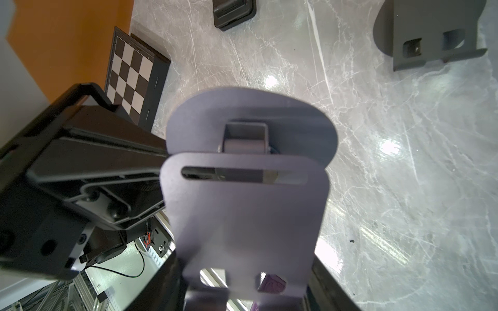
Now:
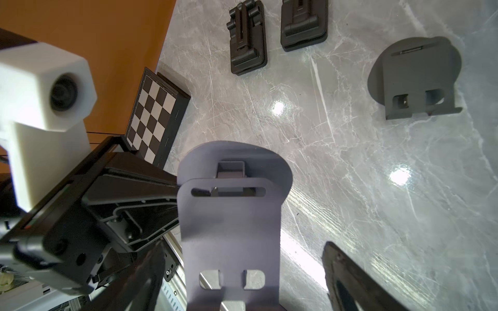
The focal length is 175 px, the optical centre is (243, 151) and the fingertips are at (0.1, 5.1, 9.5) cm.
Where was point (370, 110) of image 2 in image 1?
[374, 63]
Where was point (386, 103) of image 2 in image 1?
[394, 51]
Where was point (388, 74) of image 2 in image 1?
[400, 15]
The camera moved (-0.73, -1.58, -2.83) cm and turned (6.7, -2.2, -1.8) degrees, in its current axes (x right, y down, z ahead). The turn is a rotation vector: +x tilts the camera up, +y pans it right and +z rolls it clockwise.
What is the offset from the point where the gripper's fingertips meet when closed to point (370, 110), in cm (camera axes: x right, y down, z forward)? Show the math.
In image 1: (374, 63)
Lens distortion: small, but non-square pixels can throw off triangulation
Estimated depth ≈ 24.4 cm
Right of the camera ≈ 17.7 cm
Down from the camera ≈ -5.4 cm
Offset = (right, down, depth) − fingertips = (17.7, -5.4, 24.4) − (0.1, 5.1, 9.5) = (17.6, -10.5, 14.9) cm
Would the fingertips close on that exact spot? no
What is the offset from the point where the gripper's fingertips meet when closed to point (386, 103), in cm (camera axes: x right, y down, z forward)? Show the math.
In image 1: (394, 51)
Lens distortion: small, but non-square pixels can throw off triangulation
Estimated depth ≈ 21.7 cm
Right of the camera ≈ 17.8 cm
Down from the camera ≈ -5.6 cm
Offset = (right, down, depth) − fingertips = (17.8, -5.6, 21.7) − (0.1, 5.1, 9.5) = (17.7, -10.7, 12.2) cm
Would the fingertips close on that exact spot? no
